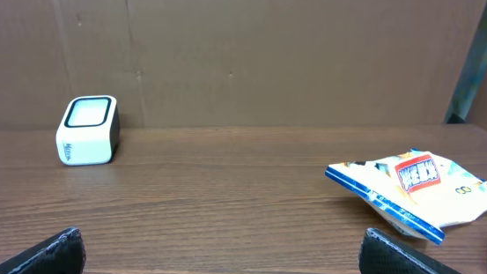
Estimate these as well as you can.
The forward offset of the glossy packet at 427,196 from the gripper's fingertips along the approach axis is twenty-three centimetres.
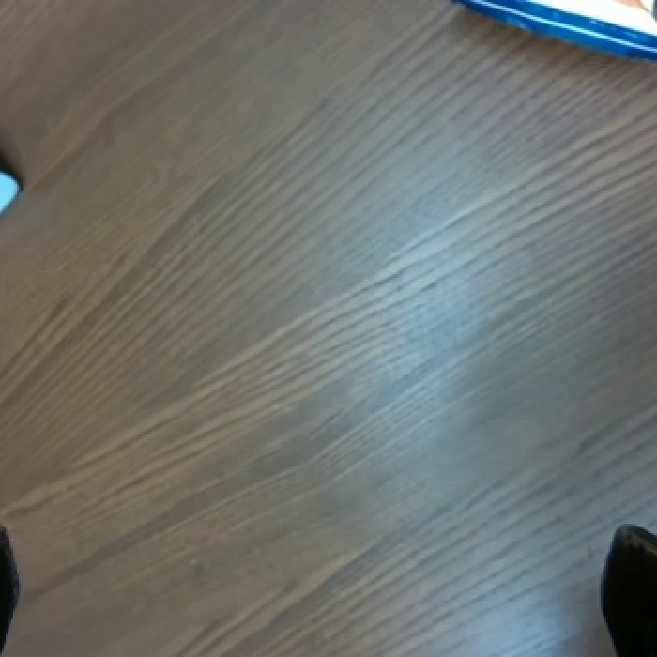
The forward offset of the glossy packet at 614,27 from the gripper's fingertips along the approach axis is thirty centimetres.
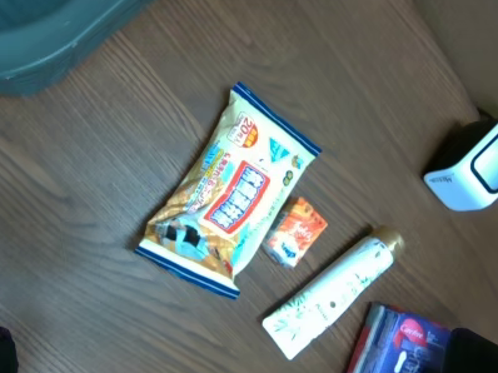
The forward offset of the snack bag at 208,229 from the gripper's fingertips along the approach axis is thirty-three centimetres.
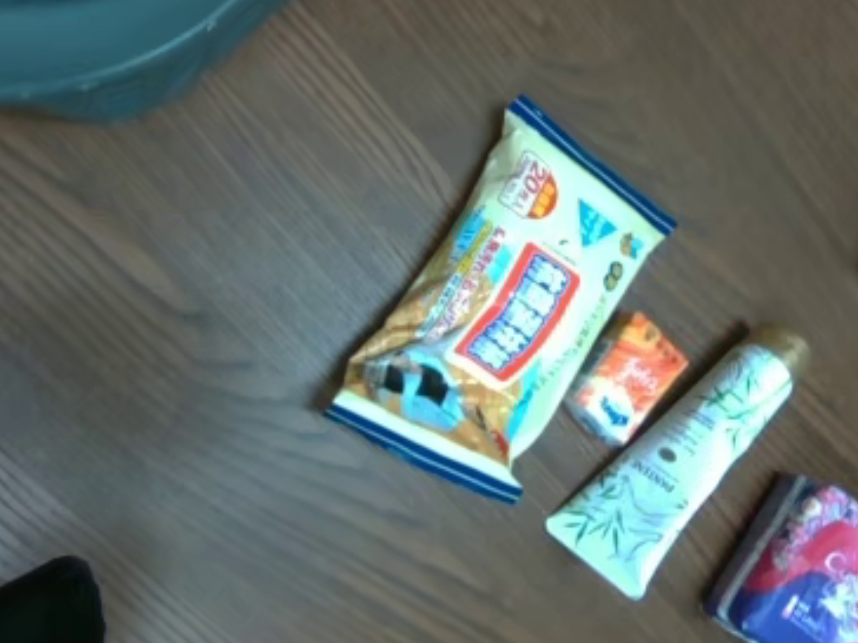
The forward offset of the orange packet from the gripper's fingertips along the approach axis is thirty-seven centimetres.
